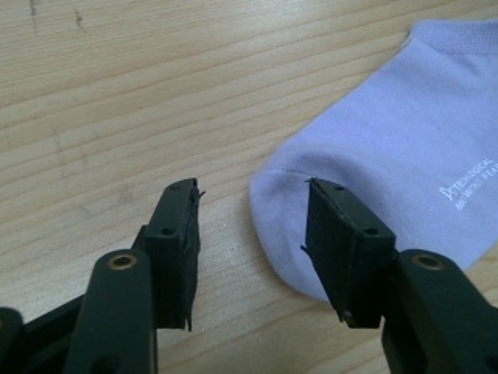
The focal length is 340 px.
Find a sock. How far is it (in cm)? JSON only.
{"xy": [430, 141], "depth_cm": 14.7}
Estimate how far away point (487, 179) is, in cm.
13.7
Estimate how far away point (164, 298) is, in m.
0.074
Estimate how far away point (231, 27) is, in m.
0.171
